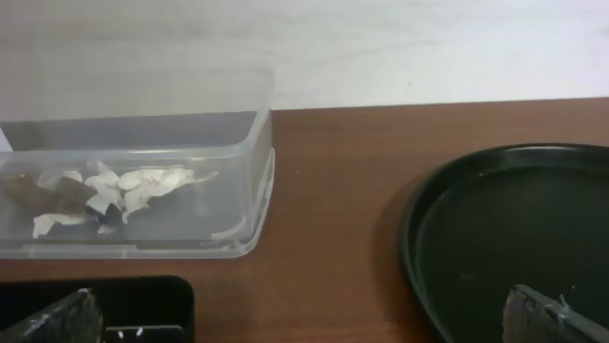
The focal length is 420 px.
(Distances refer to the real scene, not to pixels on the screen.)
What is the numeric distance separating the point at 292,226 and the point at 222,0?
329 mm

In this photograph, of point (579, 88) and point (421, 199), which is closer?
point (421, 199)

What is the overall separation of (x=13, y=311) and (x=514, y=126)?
22.54 inches

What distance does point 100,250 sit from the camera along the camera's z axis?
36.2 centimetres

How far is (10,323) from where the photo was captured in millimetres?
300

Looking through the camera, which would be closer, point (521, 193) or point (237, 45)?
point (521, 193)

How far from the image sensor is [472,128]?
550mm

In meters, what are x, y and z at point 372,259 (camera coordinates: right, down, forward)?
(0.058, 0.074, 0.350)

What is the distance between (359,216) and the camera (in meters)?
0.402

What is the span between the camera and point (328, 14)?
0.551 metres

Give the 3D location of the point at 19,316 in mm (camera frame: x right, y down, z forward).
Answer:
(-206, 105, 299)

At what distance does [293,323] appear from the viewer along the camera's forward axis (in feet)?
0.982

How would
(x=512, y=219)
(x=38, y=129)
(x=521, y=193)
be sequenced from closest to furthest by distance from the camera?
(x=512, y=219), (x=521, y=193), (x=38, y=129)

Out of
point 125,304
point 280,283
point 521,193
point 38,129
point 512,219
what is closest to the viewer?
point 125,304

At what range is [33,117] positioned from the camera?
62.9cm

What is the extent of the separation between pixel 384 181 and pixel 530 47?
0.318 metres

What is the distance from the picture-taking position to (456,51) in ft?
1.887

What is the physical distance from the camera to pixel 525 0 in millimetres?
537

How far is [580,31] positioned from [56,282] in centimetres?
67.1

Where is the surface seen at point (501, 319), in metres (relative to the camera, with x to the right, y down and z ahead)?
(0.138, 0.103, 0.289)

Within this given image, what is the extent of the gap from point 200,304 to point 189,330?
57mm

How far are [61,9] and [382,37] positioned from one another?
0.433 metres

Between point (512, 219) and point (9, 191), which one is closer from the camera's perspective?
point (9, 191)
